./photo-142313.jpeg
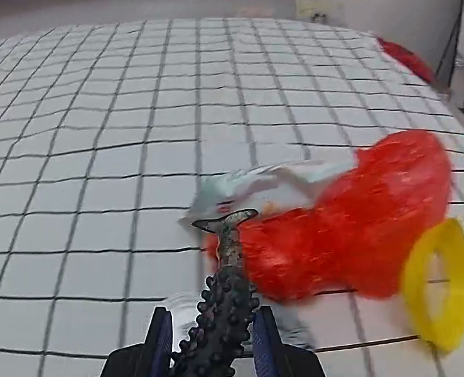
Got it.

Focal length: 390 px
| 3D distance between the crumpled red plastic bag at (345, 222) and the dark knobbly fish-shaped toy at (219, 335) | 4.6 inches. |
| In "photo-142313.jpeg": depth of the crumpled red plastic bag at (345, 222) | 8.2 inches. |
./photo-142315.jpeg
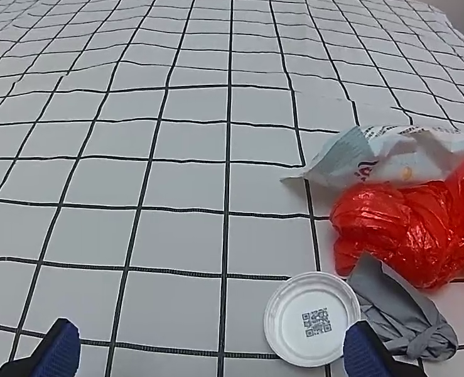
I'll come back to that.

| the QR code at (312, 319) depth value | 6.1 inches. |
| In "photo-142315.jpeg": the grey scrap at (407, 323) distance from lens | 5.9 inches. |
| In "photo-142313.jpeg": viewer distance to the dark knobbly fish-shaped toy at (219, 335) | 4.6 inches. |
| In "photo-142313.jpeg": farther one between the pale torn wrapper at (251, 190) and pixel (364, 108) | Pixel (364, 108). |
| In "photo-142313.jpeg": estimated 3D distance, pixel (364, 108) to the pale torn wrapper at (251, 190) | 9.8 inches. |
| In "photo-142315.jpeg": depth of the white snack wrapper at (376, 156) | 6.4 inches. |
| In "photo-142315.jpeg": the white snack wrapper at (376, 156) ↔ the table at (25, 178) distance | 7.8 inches. |
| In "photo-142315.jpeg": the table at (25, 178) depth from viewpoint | 8.4 inches. |
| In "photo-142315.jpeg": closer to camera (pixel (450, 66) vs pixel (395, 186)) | Pixel (395, 186). |
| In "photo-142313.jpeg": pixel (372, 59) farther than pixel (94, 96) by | 4.5 inches. |
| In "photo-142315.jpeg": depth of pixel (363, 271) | 5.9 inches. |
